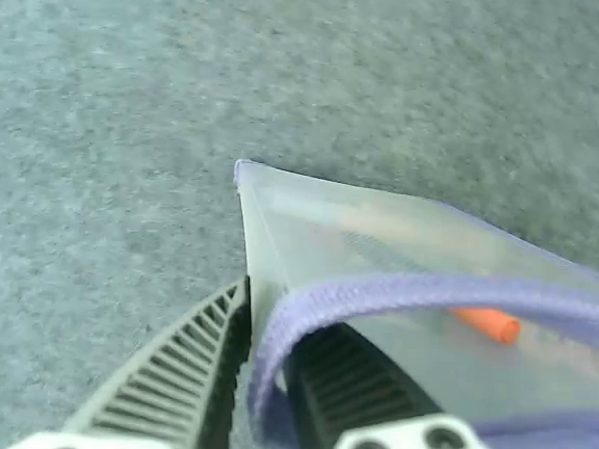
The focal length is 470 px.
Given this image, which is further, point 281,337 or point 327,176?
point 327,176

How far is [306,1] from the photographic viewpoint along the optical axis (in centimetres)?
31.3

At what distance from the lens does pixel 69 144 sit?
0.287 meters

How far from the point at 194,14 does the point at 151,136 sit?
0.087 metres

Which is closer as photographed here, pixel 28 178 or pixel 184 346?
pixel 184 346

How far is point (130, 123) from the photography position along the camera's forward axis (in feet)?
0.958

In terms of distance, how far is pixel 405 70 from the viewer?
31.4 centimetres

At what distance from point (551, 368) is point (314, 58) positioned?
0.240m

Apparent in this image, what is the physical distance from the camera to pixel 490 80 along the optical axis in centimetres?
32.0

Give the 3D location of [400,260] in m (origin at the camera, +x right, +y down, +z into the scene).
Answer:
(0.057, 0.020, 0.267)

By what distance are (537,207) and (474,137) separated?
0.061 metres

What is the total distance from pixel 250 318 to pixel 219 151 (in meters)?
0.183

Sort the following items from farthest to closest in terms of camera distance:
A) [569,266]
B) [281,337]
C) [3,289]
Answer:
[569,266] > [3,289] > [281,337]

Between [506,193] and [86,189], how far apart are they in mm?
268

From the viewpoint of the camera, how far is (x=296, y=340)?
10.6cm

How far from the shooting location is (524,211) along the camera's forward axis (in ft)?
1.023

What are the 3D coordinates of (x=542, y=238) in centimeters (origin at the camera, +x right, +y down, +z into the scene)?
(15.8, 0.9, 31.1)

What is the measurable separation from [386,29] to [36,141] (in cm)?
23.6

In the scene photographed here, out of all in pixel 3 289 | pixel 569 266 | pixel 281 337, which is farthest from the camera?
pixel 569 266

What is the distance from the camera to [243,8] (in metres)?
0.308

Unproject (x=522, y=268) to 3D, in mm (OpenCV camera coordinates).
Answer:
(136, 27, 292)

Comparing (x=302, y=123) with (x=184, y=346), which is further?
(x=302, y=123)

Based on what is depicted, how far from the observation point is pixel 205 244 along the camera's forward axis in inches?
11.36
